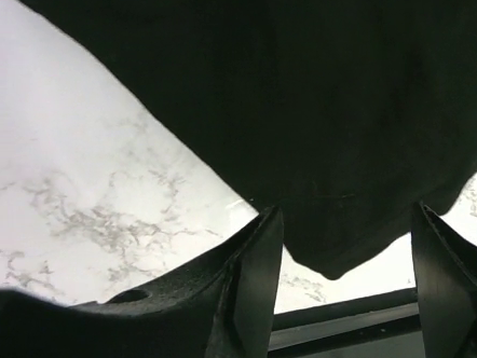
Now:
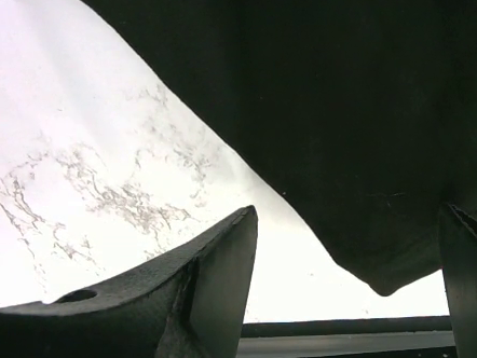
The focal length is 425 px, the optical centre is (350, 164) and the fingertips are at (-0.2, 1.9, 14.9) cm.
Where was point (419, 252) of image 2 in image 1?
[365, 243]
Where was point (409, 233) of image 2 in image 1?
[357, 229]
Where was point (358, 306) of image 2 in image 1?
[311, 296]
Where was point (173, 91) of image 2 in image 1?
[156, 118]
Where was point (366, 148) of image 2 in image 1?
[322, 158]
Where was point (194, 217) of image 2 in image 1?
[164, 230]
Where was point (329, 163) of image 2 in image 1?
[292, 172]
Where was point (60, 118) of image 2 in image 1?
[33, 147]
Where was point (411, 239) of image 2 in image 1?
[359, 234]
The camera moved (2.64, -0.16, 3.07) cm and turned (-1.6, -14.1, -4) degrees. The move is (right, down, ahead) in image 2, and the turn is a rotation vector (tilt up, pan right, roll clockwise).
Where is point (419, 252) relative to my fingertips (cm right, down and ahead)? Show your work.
Match in image 1: (365, 243)
Lens distortion: small
Without the rotation = (365, 243) rotated by (1.6, 14.1, 4) degrees = (467, 238)
Disparity in x = 467 − 419 = 48 px
Pixels from centre = 467 − 350 = 117 px
Depth = (focal length × move right − pixels from centre × move ahead) ÷ disparity = (425 × 2.64 − 117 × 3.07) ÷ 48 = (1122 − 359.19) ÷ 48 = 762.81 ÷ 48 = 15.9 cm
Right of the camera = (x − centre x) × depth ÷ focal length = (419 − 350) × 15.9 ÷ 425 = 2.6 cm
Down from the camera = (y − centre y) × depth ÷ focal length = (252 − 164) × 15.9 ÷ 425 = 3.3 cm
From the fingertips = (right, down, depth) − fingertips = (2.6, 3.3, 15.9) − (-0.2, 1.9, 14.9) = (2.8, 1.4, 1.0) cm
Between the fingers? maybe
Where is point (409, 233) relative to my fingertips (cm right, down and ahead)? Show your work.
Match in image 1: (357, 229)
Lens distortion: small
Without the rotation = (357, 229) rotated by (1.6, 14.1, 4) degrees = (460, 223)
Disparity in x = 460 − 409 = 51 px
Pixels from centre = 460 − 350 = 110 px
Depth = (focal length × move right − pixels from centre × move ahead) ÷ disparity = (425 × 2.64 − 110 × 3.07) ÷ 51 = (1122 − 337.7) ÷ 51 = 784.3 ÷ 51 = 15.4 cm
Right of the camera = (x − centre x) × depth ÷ focal length = (409 − 350) × 15.4 ÷ 425 = 2.1 cm
Down from the camera = (y − centre y) × depth ÷ focal length = (233 − 164) × 15.4 ÷ 425 = 2.5 cm
From the fingertips = (right, down, depth) − fingertips = (2.1, 2.5, 15.4) − (-0.2, 1.9, 14.9) = (2.3, 0.6, 0.5) cm
Between the fingers? maybe
